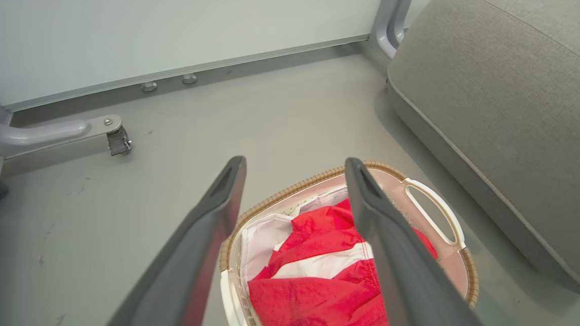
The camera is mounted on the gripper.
estimated depth of point (540, 280) = 0.45 metres
measured distance point (540, 280) to the clothing at (318, 292) = 0.48 metres
farther from camera (the clothing at (318, 292) vs point (23, 287)) = point (23, 287)
measured depth of point (244, 111) = 0.62 metres
distance from camera to point (456, 44) = 0.40 metres
closer to viewer point (508, 232) vs point (292, 232) = point (292, 232)
depth of point (94, 15) = 0.42 metres
